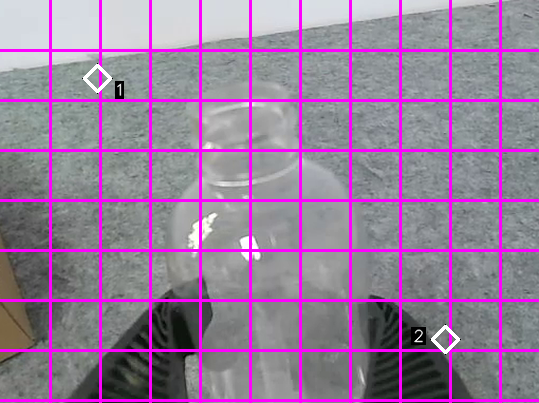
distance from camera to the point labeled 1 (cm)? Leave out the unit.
44.8
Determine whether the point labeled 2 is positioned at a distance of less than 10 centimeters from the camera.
no
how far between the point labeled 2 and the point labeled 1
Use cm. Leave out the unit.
36.9
